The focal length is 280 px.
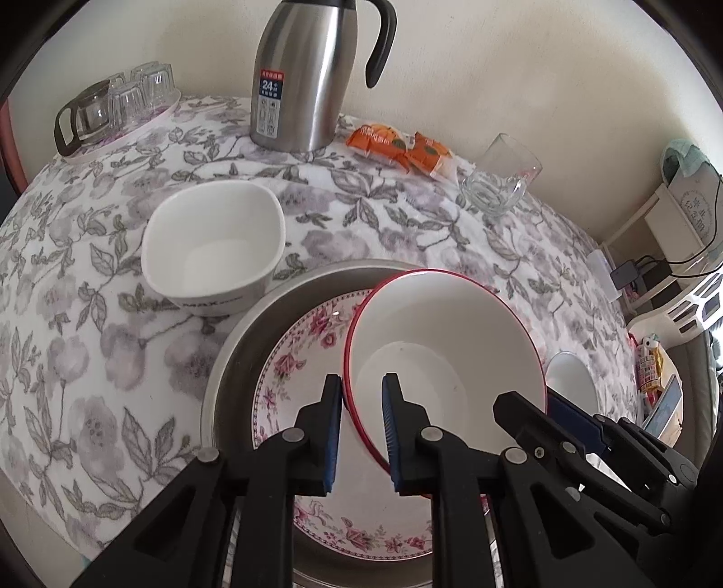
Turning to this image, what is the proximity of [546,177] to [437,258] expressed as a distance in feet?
1.433

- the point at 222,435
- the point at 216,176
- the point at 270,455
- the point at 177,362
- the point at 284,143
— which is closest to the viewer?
the point at 270,455

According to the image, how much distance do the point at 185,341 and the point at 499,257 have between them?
371 millimetres

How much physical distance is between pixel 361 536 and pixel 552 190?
0.704 meters

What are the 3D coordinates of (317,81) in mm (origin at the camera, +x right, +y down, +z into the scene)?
(-51, -272, 242)

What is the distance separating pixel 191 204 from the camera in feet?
0.623

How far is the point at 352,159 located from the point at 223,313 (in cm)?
27.4

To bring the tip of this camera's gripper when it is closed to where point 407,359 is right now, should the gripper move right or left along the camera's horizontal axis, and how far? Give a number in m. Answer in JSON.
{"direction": "right", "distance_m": 0.030}

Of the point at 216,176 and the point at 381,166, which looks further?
the point at 381,166

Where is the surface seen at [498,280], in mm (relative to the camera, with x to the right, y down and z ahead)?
(172, -38, 315)

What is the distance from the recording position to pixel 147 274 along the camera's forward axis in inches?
5.62

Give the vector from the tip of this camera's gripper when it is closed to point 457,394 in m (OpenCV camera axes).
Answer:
(0.064, 0.020, 0.039)

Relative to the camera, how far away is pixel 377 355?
167 millimetres

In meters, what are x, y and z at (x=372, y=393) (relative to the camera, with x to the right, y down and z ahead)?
(0.007, 0.048, 0.157)

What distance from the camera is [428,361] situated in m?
0.175

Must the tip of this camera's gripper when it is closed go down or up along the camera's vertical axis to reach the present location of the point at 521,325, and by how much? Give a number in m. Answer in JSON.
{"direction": "up", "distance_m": 0.026}

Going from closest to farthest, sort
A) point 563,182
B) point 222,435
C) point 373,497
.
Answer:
point 222,435
point 373,497
point 563,182

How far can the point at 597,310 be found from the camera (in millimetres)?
374

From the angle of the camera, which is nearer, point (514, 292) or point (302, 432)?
point (302, 432)

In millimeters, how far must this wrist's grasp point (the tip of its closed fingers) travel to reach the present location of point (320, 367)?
57

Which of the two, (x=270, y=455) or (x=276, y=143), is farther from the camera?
(x=276, y=143)

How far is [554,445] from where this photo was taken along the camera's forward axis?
0.270 feet

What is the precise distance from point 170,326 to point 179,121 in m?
0.385

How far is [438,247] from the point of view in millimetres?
309

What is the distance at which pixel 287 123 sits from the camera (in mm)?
284

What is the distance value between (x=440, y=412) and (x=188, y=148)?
0.433 metres

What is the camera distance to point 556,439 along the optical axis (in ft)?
0.277
